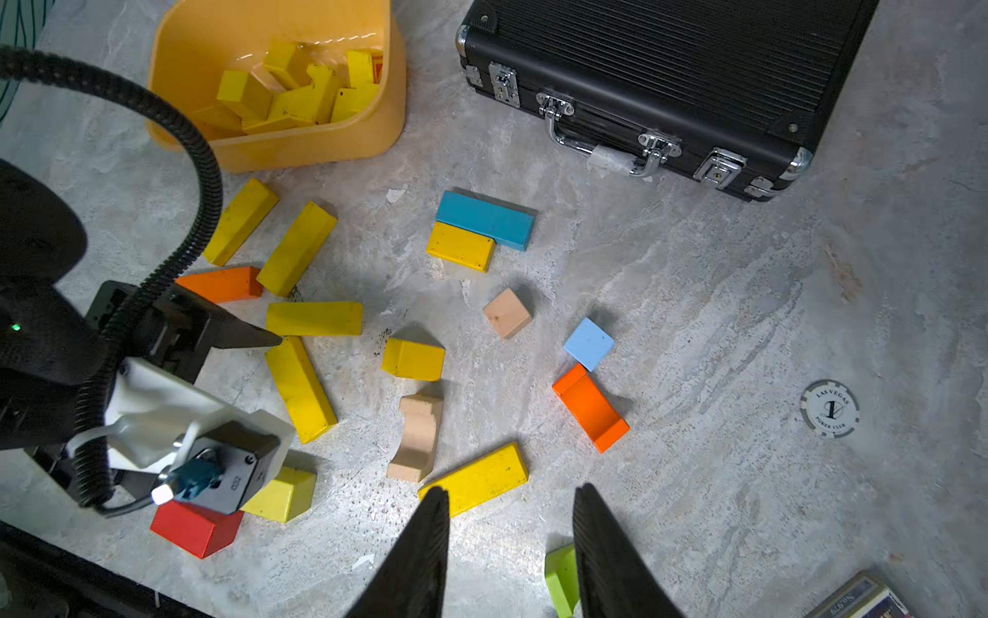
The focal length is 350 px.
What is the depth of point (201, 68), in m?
0.386
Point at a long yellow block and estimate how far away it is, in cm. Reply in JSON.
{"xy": [489, 477], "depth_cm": 28.7}
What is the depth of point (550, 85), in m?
0.295
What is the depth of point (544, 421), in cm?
30.3
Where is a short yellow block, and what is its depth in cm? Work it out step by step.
Position in the image: (279, 275)
Edges: (269, 290), (324, 210)
Apparent size = sqrt((324 - 269)**2 + (290 - 210)**2) = 97 px
True size ~ 8.9 cm
Distance = focal length * true size / apparent size = 350 * 8.9 / 97 = 32.1 cm
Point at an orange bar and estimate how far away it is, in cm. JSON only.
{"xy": [592, 410], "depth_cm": 29.0}
